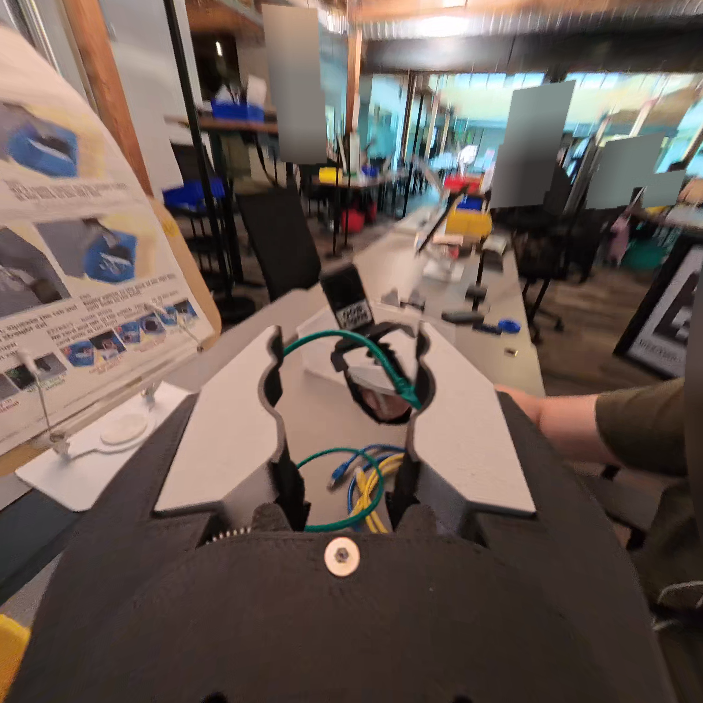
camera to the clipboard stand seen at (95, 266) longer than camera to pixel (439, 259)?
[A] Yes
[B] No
[B] No
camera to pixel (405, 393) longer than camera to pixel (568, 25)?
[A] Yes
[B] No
[B] No
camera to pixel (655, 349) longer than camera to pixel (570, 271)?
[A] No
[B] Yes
[A] No
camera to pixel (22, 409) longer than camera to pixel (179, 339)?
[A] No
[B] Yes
[A] No
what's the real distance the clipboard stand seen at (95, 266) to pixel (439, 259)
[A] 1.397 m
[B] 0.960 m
[A] 1.397 m
